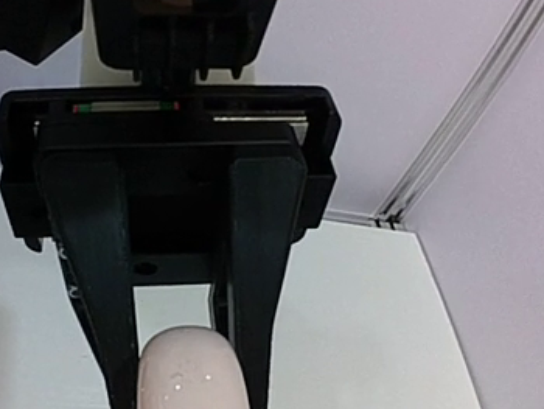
1. how far away is the point at (286, 361) from the point at (112, 115)
Answer in mm. Format: JSON
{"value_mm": 494}
2. Under 180 mm from the camera, the point at (112, 115)? Format: JSON
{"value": true}
3. Find the distance between the point at (370, 173) and the camera. Answer in mm. Format: JSON
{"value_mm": 830}
4. closer one? the point at (14, 386) / the point at (13, 193)
Format: JSON
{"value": "point at (13, 193)"}
5. I'd like to know the distance between the point at (370, 173) and the point at (370, 25). Answer in mm. Format: JSON
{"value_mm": 265}
6. How far into the scene is the point at (53, 380), counting from the camera in mm? Format: JSON
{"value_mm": 457}
